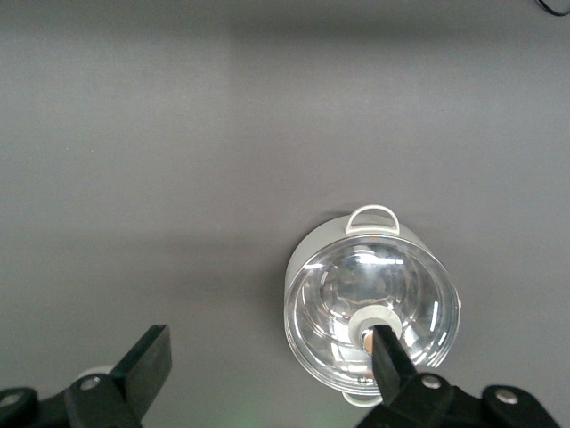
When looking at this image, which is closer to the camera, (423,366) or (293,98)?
(423,366)

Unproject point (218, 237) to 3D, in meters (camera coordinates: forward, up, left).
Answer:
(0.595, -0.038, 0.119)

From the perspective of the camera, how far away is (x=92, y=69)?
548 mm

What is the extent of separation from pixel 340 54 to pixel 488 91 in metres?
0.237

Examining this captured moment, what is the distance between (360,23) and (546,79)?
0.299 meters

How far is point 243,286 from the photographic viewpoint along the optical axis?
2.008 ft

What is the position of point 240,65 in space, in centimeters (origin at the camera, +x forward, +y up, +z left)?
(53.8, 23.4, 7.5)

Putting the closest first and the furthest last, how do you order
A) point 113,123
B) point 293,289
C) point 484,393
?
point 484,393, point 293,289, point 113,123

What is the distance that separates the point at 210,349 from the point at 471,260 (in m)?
0.492

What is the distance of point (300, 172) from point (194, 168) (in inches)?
6.93

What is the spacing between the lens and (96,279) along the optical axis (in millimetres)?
620

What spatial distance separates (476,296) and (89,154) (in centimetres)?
70.6

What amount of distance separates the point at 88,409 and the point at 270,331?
0.556m

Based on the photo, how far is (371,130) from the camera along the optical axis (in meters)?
0.550

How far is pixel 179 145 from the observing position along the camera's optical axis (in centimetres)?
56.6

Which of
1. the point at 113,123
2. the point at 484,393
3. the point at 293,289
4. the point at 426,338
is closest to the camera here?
the point at 484,393

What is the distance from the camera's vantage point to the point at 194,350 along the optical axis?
25.26 inches

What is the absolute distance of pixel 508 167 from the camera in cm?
55.2

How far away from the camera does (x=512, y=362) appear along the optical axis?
0.621 metres

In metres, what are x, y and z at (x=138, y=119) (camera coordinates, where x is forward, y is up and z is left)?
(0.560, 0.157, 0.244)

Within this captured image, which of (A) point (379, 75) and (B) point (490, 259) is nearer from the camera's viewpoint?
(A) point (379, 75)

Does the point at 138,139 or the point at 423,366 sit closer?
the point at 423,366

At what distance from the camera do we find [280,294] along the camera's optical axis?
0.612 meters
